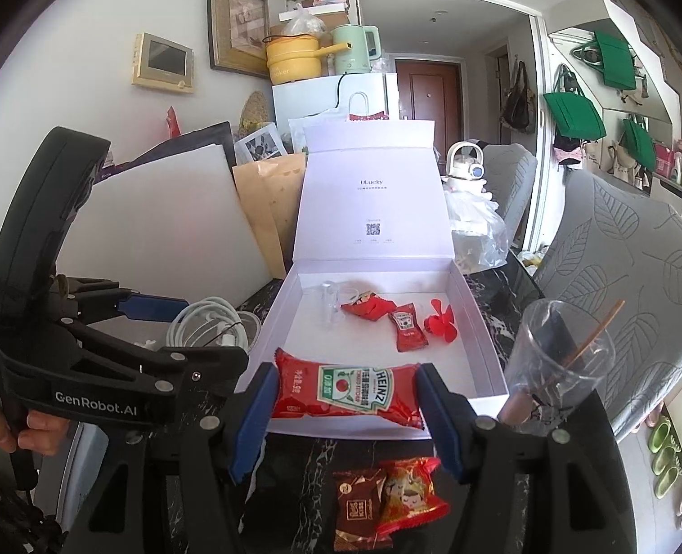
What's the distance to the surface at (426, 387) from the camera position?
about 0.092 m
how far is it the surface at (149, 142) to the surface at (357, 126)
about 0.485 m
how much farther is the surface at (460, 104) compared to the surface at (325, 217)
about 2.674 m
